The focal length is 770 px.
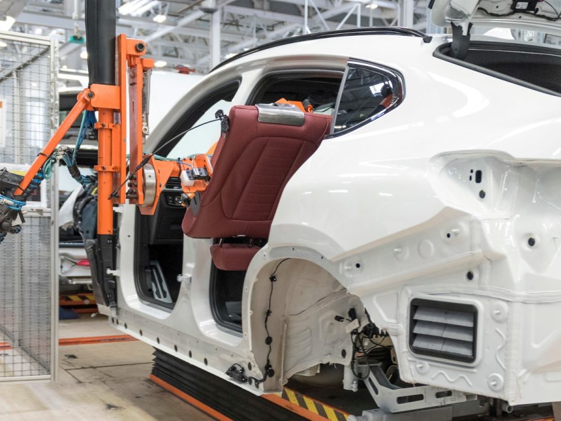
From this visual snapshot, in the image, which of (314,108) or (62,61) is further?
(62,61)

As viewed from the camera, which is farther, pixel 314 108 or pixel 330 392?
pixel 314 108

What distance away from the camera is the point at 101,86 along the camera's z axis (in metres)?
3.38

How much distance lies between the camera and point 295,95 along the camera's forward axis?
3608 millimetres

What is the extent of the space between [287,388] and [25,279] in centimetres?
222

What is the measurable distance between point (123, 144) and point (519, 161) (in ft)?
6.79

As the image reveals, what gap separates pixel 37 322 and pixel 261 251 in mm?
2512

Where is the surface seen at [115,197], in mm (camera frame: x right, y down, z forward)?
(-701, -58, 3351)

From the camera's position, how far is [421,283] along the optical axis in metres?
1.92

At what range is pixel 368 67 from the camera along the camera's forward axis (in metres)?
2.42

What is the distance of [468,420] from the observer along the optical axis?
2.68 metres

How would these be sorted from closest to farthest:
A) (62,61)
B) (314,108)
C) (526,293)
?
(526,293) < (314,108) < (62,61)

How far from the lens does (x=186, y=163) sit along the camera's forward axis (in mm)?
3137

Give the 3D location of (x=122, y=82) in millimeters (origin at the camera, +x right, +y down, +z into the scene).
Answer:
(-686, -559, 3420)

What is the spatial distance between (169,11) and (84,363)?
1215cm

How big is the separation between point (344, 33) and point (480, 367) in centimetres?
141

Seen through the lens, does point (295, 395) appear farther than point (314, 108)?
No

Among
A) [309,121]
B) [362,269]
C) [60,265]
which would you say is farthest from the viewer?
[60,265]

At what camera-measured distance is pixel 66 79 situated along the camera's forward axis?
18011mm

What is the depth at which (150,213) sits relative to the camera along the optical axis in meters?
3.23

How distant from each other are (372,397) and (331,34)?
1.33 meters

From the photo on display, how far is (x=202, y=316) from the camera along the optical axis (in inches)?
127

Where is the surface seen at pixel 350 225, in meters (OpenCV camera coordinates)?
(0.19, 0.04, 2.06)
